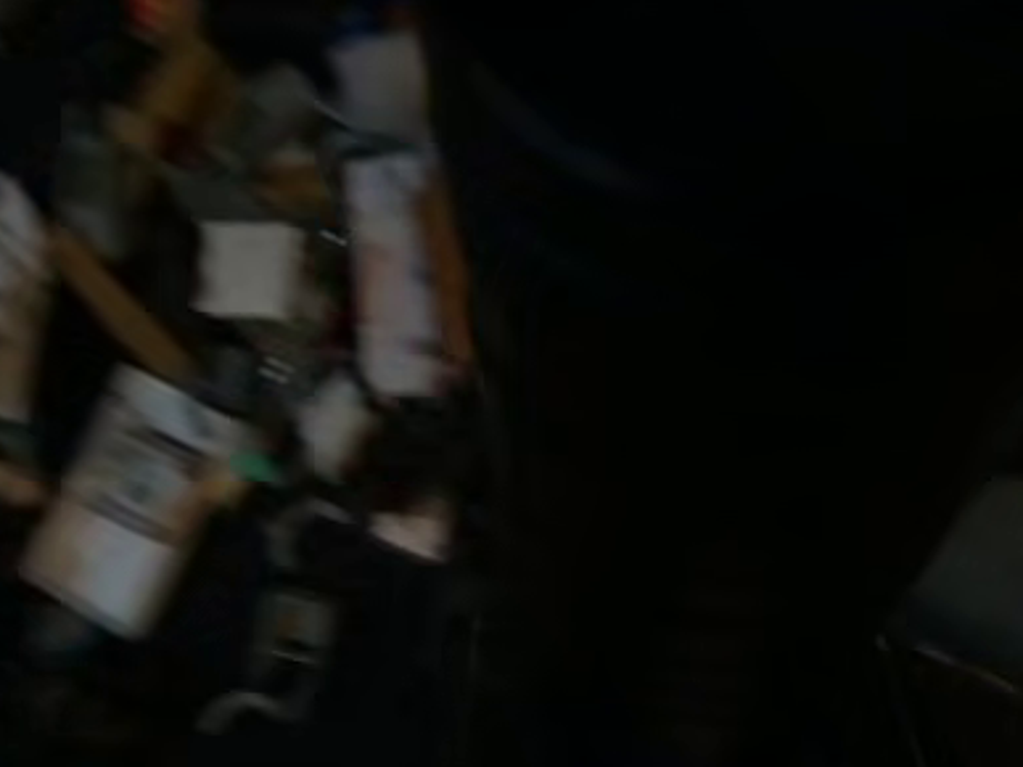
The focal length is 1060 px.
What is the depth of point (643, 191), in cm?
5.2
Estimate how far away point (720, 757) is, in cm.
7.7
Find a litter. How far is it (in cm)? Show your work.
Position in the image: (146, 466)
Opposite edges: (79, 609), (187, 394)
Size in pixels = √((187 - 79)² + (609 - 394)²) = 241 px
Actual size ≈ 16.0 cm
Depth = focal length · actual size / size in pixels = 1060 · 16.0 / 241 = 70.4 cm
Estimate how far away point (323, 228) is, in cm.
73.0
